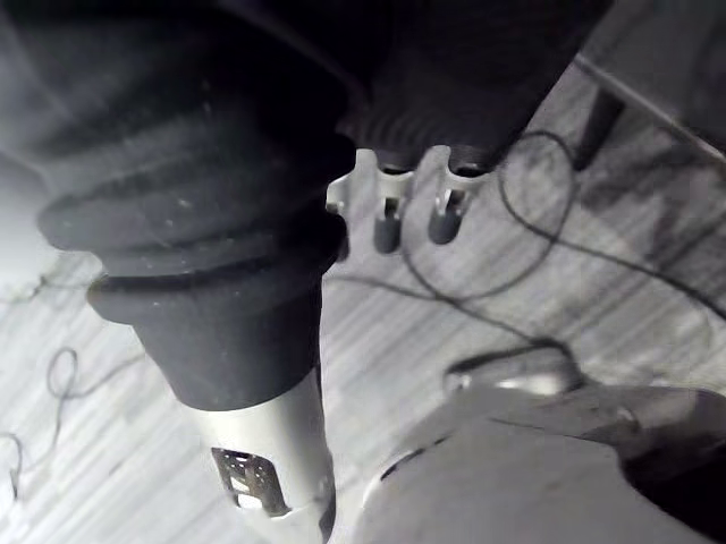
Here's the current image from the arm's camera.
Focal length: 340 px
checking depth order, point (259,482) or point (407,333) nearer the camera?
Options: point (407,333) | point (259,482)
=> point (259,482)
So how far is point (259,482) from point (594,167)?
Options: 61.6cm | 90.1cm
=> 61.6cm
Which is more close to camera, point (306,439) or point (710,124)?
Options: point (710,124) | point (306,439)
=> point (306,439)
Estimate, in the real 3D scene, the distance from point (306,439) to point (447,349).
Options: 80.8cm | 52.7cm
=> 52.7cm
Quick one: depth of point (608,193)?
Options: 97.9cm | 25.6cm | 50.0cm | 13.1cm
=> 50.0cm
